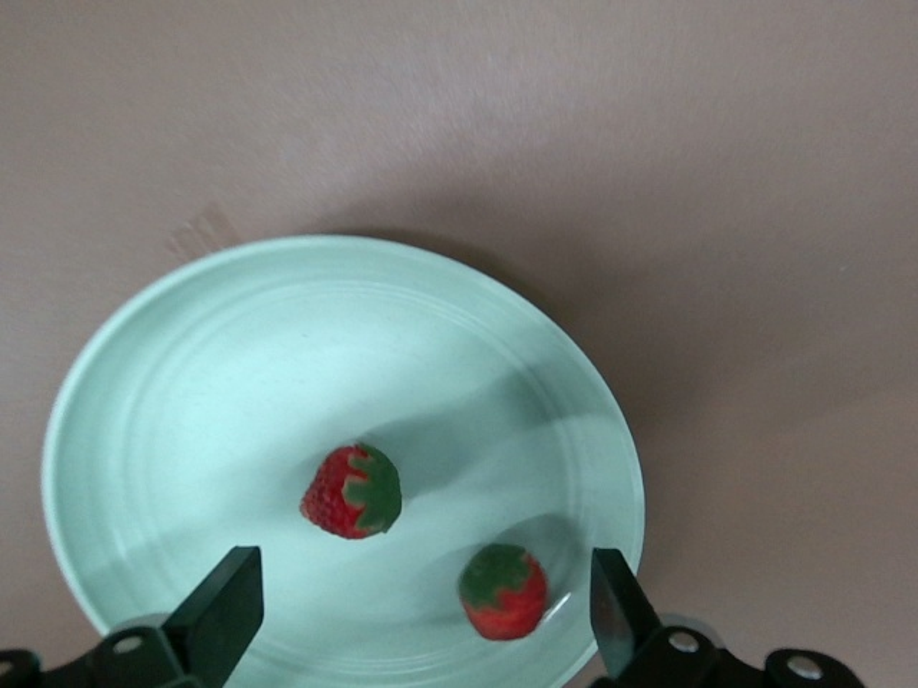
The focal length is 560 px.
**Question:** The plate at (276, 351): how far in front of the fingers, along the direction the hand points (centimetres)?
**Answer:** 2.6 cm

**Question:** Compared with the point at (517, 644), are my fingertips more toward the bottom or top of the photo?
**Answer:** top

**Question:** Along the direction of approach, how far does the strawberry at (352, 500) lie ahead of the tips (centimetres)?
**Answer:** 1.5 cm

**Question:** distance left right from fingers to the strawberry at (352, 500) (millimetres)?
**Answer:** left by 25 mm

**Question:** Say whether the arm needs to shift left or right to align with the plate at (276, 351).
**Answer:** left

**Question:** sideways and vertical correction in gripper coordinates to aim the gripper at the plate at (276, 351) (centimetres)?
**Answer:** left by 5.2 cm, up by 6.0 cm

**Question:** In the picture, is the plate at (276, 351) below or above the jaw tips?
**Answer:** above

